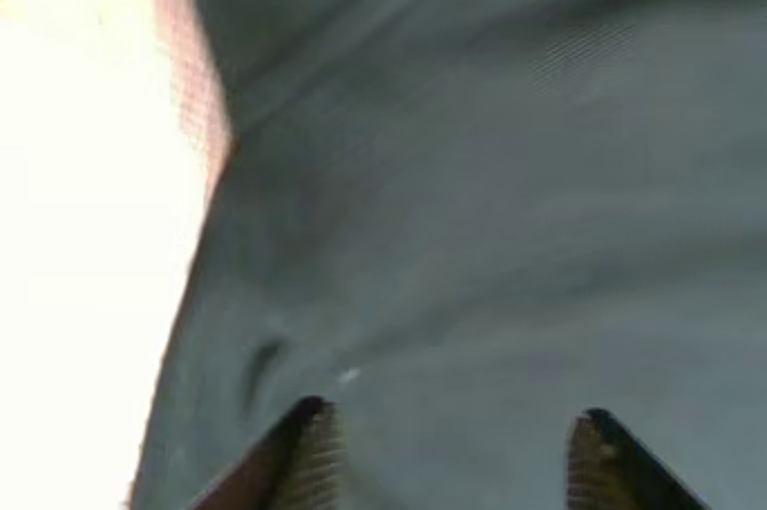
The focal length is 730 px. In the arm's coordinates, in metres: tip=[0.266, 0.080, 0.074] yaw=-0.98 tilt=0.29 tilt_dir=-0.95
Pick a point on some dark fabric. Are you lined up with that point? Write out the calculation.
Dark fabric: pixel (692, 45)
Where the gripper would land: (347, 156)
Offset right in the image ≈ 0.090 m
Offset up in the image ≈ 0.023 m
Image right, in the arm's axes = (cos(yaw), sin(yaw)) = (cos(-0.98), sin(-0.98)) = (0.557, -0.830)
Image up, in the arm's axes = (-sin(yaw), cos(yaw)) = (0.830, 0.557)
Move = offset right * image right + offset up * image up = 0.090 * (0.557, -0.830) + 0.023 * (0.830, 0.557) = (0.069, -0.062) m
Target = tip + move = (0.266, 0.080) + (0.069, -0.062) = (0.335, 0.018) m
Length of the move = sqrt(0.069^2 + (-0.062)^2) = 0.093 m
Lined up (within 0.02 m)? 0.093 >= 0.02, so no
